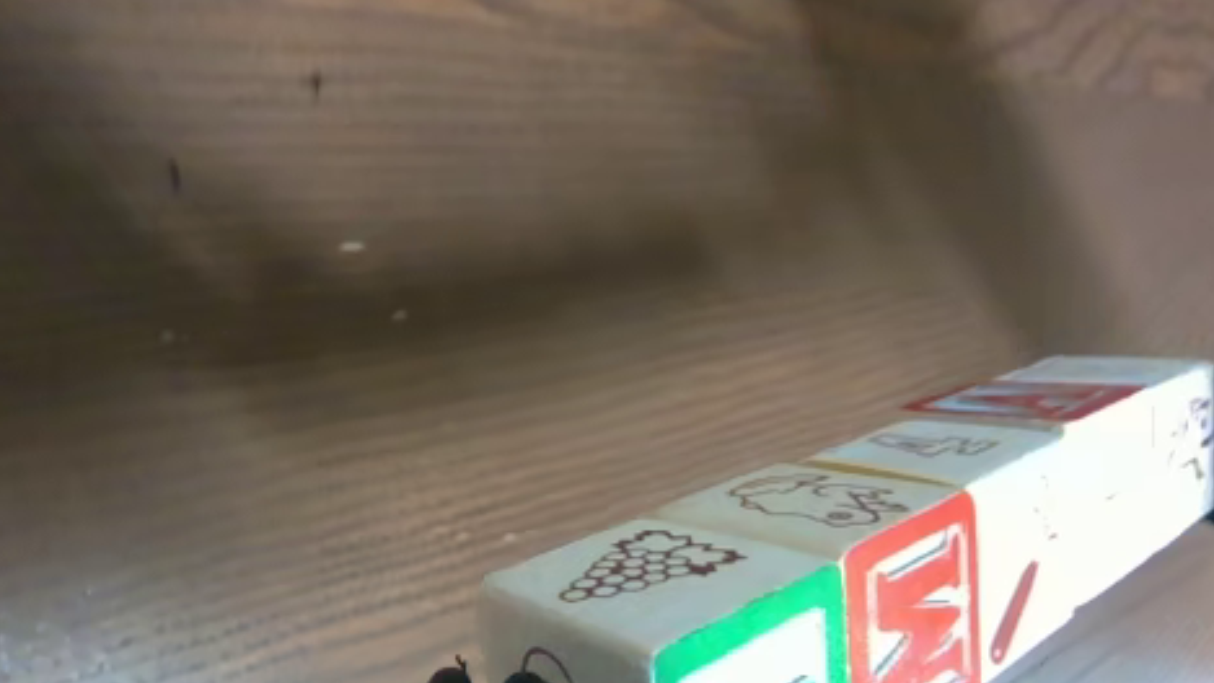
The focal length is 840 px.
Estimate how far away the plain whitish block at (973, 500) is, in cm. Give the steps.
Actual size ≈ 3.7 cm
Edge pixels: (911, 422), (1067, 618)
Size in pixels = √((1067 - 911)² + (618 - 422)²) = 251 px
Depth = focal length · actual size / size in pixels = 840 · 3.7 / 251 = 12.4 cm
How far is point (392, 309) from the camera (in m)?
0.186
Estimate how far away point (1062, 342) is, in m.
0.403
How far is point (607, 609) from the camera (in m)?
0.090
